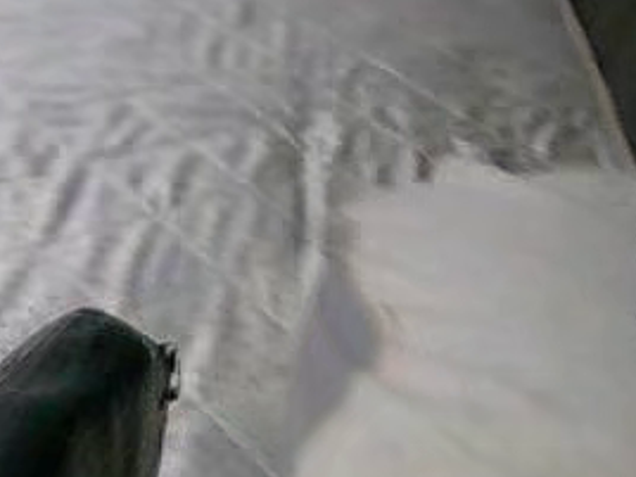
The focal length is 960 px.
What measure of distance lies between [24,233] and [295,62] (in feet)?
1.32

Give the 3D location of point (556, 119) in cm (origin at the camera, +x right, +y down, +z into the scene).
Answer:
(24.8, -12.2, 101.2)

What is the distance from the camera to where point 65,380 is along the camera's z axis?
81 mm

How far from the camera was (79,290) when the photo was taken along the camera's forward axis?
700mm

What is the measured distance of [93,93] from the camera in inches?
37.09

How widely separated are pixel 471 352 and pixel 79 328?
1.177ft

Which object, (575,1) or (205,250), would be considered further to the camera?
(575,1)

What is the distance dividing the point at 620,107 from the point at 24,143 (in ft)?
1.93

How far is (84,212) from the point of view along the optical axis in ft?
2.56

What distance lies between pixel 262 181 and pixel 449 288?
383mm

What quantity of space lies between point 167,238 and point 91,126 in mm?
179

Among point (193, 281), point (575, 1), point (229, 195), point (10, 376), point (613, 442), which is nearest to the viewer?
point (10, 376)

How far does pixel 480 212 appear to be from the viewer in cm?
56.7

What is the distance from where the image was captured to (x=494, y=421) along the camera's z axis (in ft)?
1.30

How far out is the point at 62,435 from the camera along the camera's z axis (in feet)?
0.24

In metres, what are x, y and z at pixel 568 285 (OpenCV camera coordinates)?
(0.123, 0.024, 0.472)

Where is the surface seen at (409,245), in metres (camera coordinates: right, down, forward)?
(0.052, 0.005, 0.549)

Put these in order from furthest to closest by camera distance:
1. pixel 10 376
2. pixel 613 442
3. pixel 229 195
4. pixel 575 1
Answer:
pixel 575 1
pixel 229 195
pixel 613 442
pixel 10 376

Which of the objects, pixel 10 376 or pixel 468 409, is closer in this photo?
pixel 10 376

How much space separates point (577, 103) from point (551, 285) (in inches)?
24.50

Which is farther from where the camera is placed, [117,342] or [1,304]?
[1,304]

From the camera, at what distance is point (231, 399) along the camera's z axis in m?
0.63

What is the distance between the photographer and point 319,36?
111.5 cm
